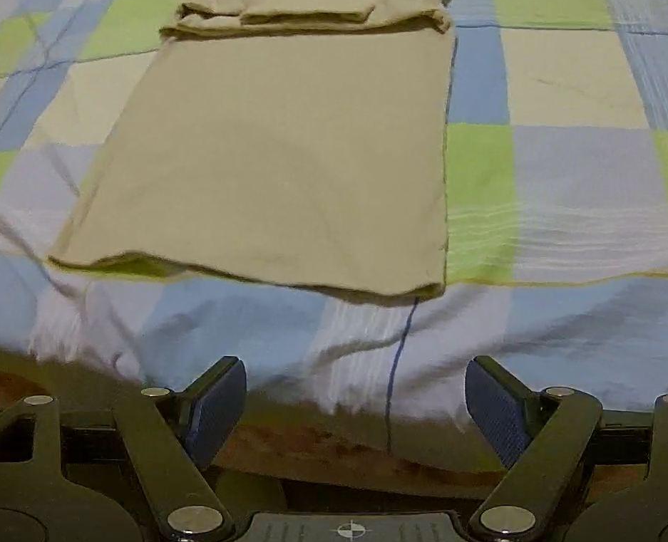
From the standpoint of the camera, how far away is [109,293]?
454 mm

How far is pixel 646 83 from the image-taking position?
0.475 meters

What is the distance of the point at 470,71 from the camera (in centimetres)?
52.0

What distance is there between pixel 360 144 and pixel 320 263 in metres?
0.133

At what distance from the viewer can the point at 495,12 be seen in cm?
56.6

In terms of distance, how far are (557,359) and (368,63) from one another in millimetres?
364

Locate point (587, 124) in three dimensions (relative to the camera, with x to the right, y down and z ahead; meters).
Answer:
(0.245, -0.139, 0.462)

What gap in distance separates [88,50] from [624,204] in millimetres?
723

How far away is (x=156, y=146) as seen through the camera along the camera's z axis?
1.768ft

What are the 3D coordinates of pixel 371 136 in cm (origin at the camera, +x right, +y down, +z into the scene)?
(3.5, -12.8, 49.6)

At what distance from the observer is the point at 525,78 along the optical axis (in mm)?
504

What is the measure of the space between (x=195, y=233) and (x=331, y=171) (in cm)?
13.7

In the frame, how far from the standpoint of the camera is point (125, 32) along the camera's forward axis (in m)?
0.684

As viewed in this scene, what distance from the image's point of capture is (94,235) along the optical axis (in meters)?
0.492

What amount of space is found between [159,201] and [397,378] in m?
0.286

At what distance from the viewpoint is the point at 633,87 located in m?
0.475

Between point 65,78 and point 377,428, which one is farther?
point 65,78

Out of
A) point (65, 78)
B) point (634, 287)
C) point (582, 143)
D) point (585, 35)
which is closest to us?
point (634, 287)

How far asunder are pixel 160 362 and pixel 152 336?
23mm

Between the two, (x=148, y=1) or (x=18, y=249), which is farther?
(x=148, y=1)

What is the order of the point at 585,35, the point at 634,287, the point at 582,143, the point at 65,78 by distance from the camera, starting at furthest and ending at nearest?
1. the point at 65,78
2. the point at 585,35
3. the point at 582,143
4. the point at 634,287

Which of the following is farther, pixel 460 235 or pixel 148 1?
pixel 148 1

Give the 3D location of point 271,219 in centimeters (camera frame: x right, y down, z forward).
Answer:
(-5.5, -4.5, 46.6)
